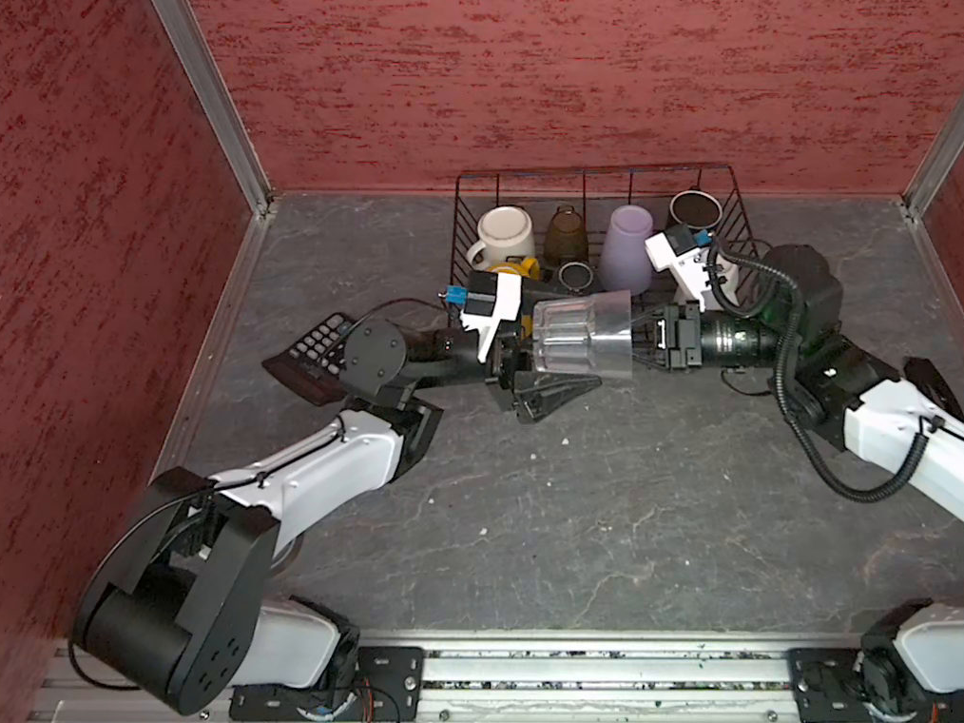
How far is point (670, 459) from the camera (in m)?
0.929
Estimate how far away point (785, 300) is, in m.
0.597
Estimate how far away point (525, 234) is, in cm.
104.4
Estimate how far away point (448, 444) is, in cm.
93.8
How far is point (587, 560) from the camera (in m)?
0.843
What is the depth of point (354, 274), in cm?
112.6
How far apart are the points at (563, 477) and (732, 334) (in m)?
0.374
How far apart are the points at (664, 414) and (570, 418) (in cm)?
13.2
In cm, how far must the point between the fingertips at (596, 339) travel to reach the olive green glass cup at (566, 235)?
41.5
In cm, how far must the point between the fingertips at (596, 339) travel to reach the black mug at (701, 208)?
47.4
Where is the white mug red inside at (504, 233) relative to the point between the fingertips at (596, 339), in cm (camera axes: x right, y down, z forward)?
-11.9, -11.7, 39.0
